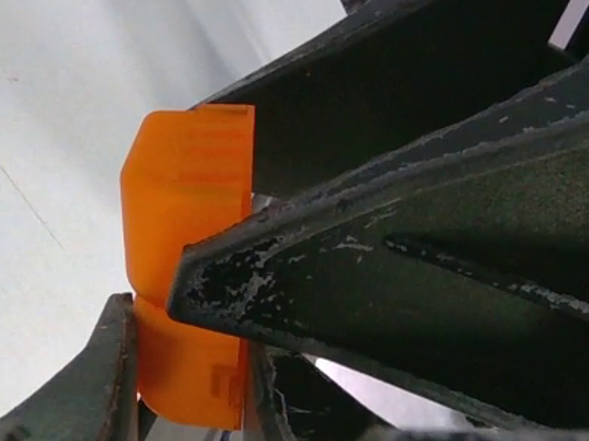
Estimate the distance from the camera to the point at (228, 289). Answer in millimeters. Tell me briefly. Somewhere near 101 millimeters.
Estimate the distance from the camera to the point at (463, 161). Answer in millimeters. Tell me briefly. Somewhere near 93 millimeters.
Estimate the distance from the camera to the point at (199, 253). Answer in millimeters. Tell me briefly. Somewhere near 100 millimeters.
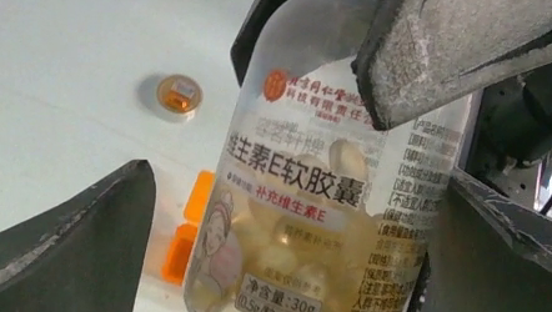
Estimate the distance from the camera to the point at (426, 144). Answer in millimeters. Tell me briefly. Somewhere near 109 millimeters.
Estimate the distance from the camera to the point at (270, 33). Answer in millimeters. Tell me briefly. Somewhere near 117 millimeters.
Estimate the distance from the camera to the point at (28, 257). Answer in millimeters. Tell me briefly. Somewhere near 83 millimeters.
